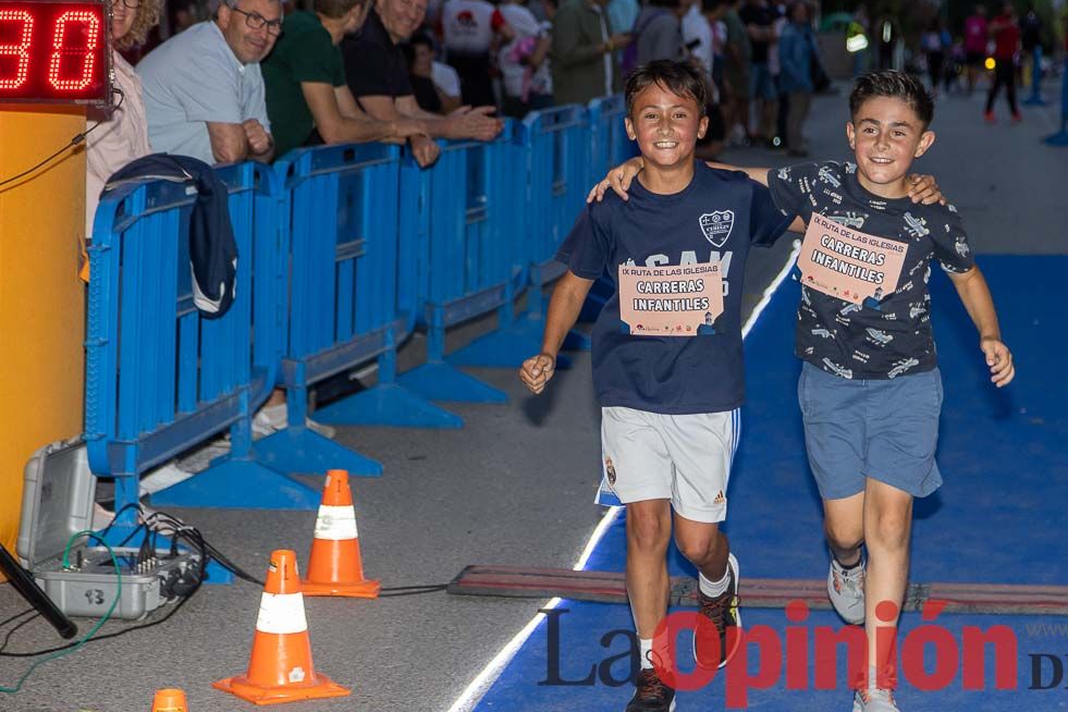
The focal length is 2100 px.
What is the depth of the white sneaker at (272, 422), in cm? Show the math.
Edges: (268, 405), (268, 436)
True size across the line of sight ~ 14.0 cm
Apparent size = 436 - 405 = 31 px
Distance from the camera = focal length * true size / apparent size = 2100 * 14.0 / 31 = 948.4 cm
